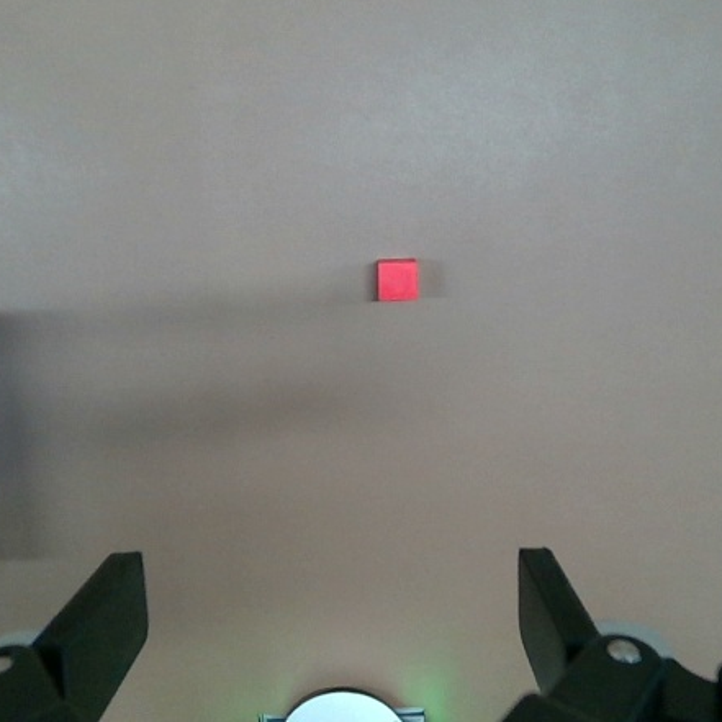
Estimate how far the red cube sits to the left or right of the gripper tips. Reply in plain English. I need to move sideways to line up with the red cube, and the move is 3.6 cm to the right.
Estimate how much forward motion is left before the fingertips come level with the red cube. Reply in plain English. The approach depth from the fingertips to the red cube is about 41.8 cm.
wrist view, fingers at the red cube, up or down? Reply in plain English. To point straight at the red cube, the robot's hand shifts in its camera picture up.
